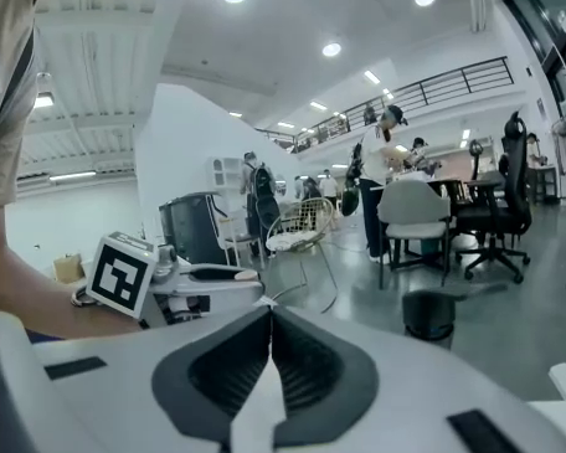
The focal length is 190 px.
In this photo, of the point at (x=323, y=57) and the point at (x=390, y=307), the one closer to the camera is the point at (x=390, y=307).
The point at (x=365, y=273) sits 5.5 ft from the camera.
Relative to the camera, the point at (x=207, y=121) sits at a depth of 10.7 ft.
Measured from the camera, the point at (x=194, y=85) is 16.0 ft away.
